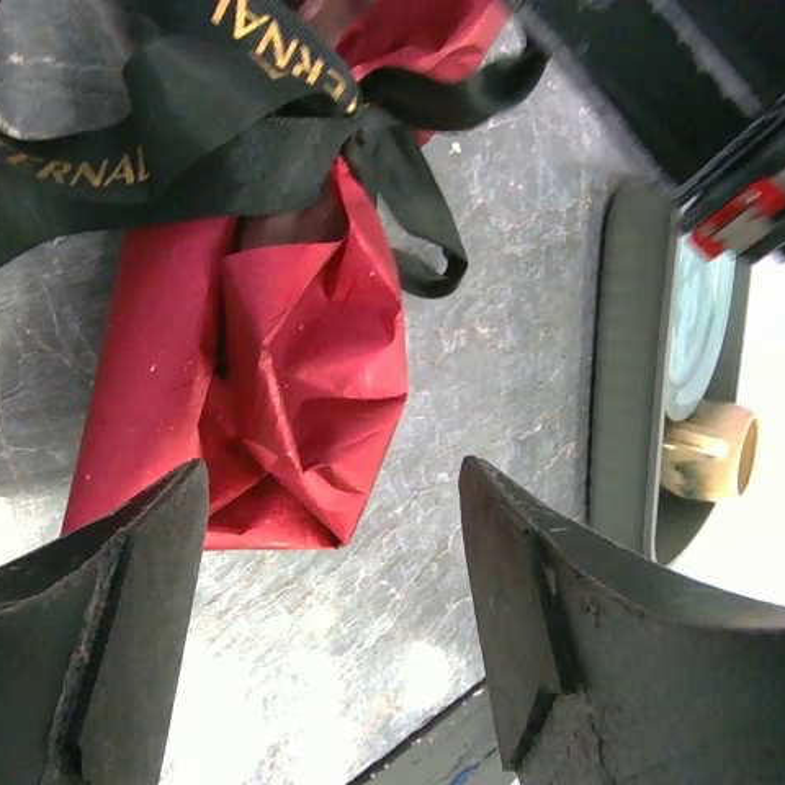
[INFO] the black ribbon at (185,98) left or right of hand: left
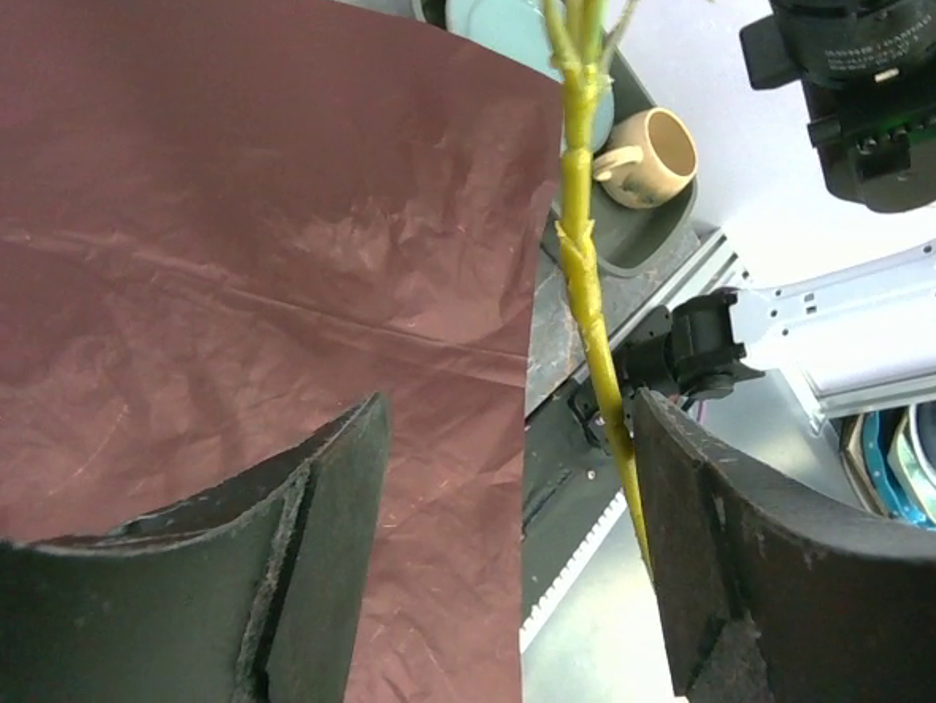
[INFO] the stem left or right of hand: right
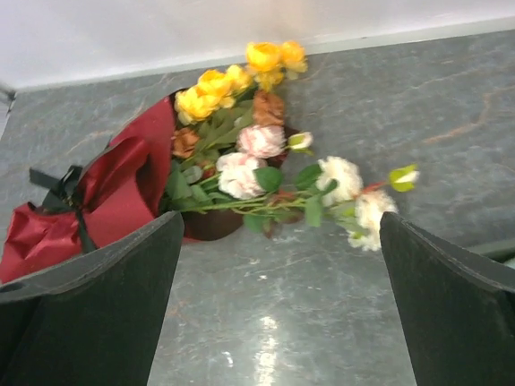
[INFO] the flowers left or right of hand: left
